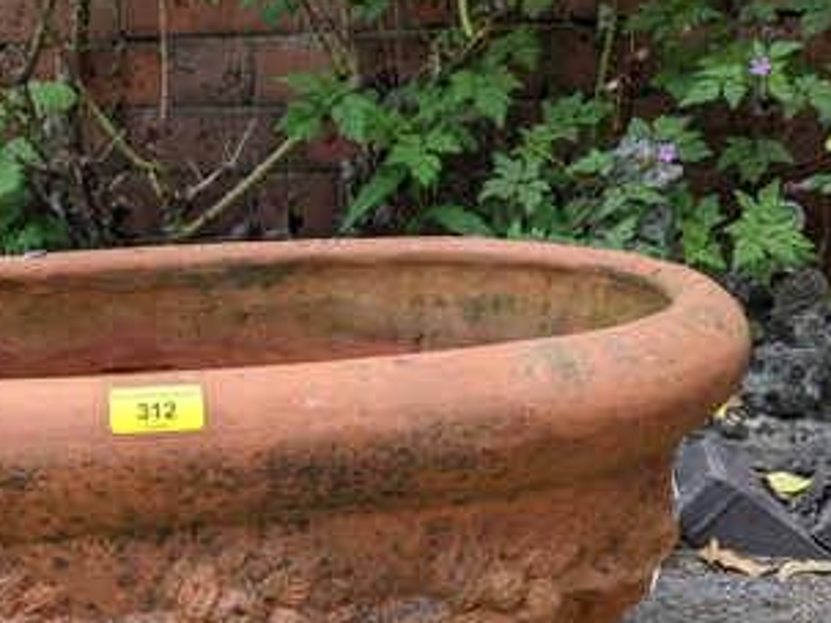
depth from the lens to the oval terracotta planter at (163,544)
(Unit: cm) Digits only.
77.3
